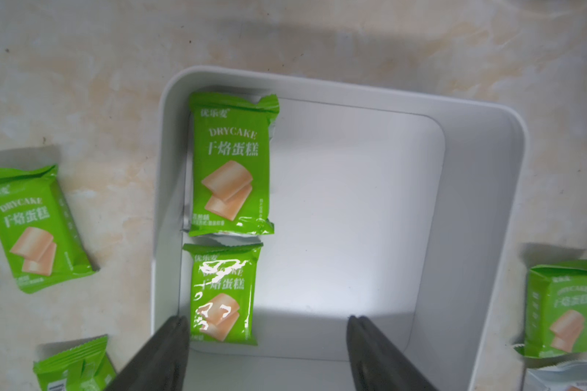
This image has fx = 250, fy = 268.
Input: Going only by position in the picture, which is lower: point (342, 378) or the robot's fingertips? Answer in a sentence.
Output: Point (342, 378) is lower in the picture.
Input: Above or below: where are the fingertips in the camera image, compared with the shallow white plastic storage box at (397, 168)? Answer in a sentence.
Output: In the camera image, the fingertips are below the shallow white plastic storage box at (397, 168).
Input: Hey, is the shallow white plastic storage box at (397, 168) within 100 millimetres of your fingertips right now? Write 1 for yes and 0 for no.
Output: 0
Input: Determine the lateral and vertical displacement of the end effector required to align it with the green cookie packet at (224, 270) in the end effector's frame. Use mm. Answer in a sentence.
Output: Move 21 millimetres to the left and 30 millimetres down.
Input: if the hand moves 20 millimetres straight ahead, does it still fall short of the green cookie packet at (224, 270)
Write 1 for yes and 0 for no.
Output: 1
